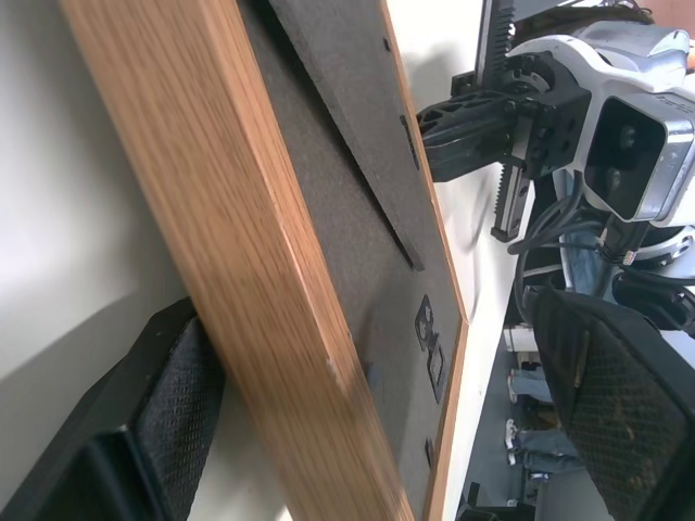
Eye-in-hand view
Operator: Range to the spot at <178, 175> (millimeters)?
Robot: 64 millimeters
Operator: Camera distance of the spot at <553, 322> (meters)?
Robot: 0.088 meters
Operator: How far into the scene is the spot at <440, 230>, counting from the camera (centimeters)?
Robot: 17.5 centimeters
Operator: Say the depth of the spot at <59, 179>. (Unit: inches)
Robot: 2.8 inches
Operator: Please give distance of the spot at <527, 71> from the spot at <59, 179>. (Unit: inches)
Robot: 8.0 inches
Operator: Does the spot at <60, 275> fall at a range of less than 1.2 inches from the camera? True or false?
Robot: false
